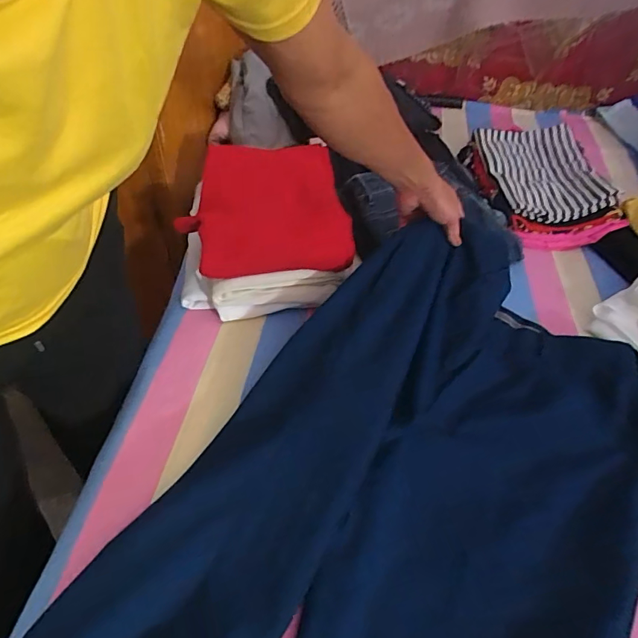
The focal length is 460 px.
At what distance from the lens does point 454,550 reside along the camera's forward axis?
46.3cm

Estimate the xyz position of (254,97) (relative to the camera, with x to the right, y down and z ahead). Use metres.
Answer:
(-0.114, -0.394, 0.826)

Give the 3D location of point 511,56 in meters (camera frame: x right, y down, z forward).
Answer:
(0.407, -0.554, 0.981)

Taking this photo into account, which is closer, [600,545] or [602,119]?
[600,545]

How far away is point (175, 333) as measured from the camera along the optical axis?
2.000 feet

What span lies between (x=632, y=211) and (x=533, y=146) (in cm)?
23.2

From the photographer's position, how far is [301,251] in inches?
24.06

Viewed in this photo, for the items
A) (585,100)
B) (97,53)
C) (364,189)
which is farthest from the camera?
(585,100)

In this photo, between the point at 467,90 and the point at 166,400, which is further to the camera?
the point at 467,90

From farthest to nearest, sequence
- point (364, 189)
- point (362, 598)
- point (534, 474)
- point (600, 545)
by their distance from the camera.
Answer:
point (364, 189) → point (534, 474) → point (600, 545) → point (362, 598)

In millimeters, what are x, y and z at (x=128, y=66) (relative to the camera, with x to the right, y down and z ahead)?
(-95, -127, 233)

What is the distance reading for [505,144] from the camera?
36.03 inches

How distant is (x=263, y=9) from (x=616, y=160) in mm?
897

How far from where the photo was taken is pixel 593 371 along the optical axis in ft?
1.95

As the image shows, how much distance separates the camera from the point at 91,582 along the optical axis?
0.40m

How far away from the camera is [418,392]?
0.54 metres

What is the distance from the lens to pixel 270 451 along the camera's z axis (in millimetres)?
473

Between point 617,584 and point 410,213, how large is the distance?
0.44 m

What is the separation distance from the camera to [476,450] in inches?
20.28

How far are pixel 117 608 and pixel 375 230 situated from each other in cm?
54.4

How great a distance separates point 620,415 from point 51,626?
0.62 metres

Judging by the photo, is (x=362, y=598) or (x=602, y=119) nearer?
(x=362, y=598)

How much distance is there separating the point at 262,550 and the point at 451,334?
336mm
